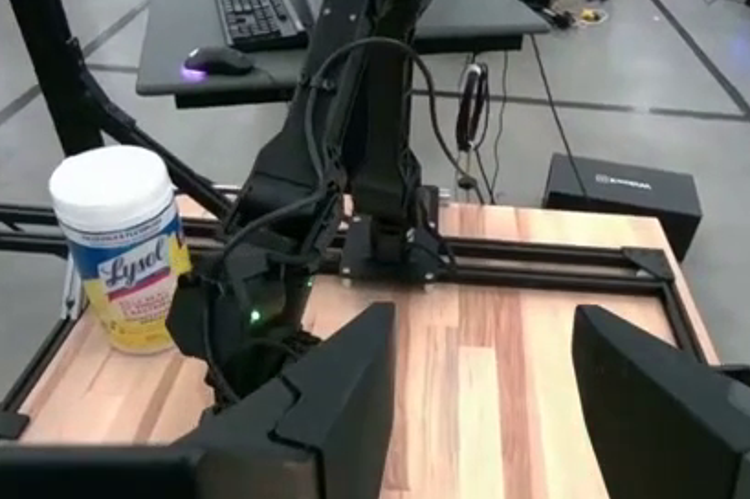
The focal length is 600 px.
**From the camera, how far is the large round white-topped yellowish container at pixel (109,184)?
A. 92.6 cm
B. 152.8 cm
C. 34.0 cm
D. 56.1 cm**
D

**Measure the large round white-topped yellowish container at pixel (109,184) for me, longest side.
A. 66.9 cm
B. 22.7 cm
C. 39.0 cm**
B

